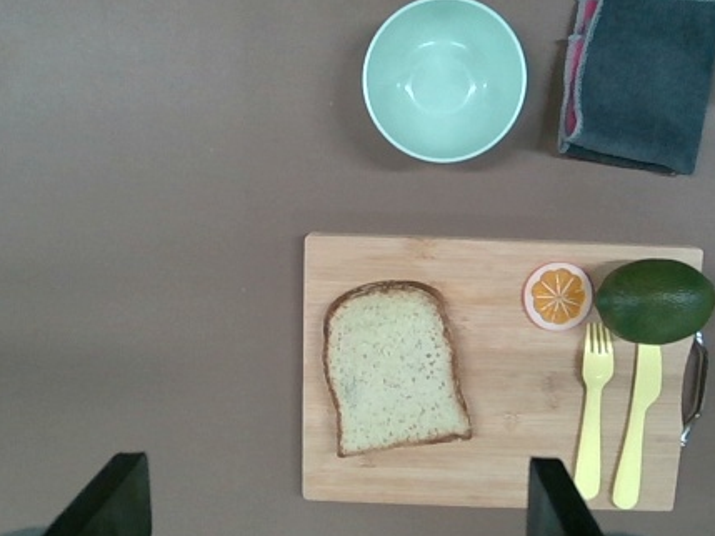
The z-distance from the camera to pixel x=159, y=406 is 0.590 meters.
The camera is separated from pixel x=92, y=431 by 0.599 meters.
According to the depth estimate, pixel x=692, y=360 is 0.546 meters from the camera.
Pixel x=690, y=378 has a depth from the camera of 0.549 meters.
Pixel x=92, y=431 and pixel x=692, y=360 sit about 0.536 meters from each other.
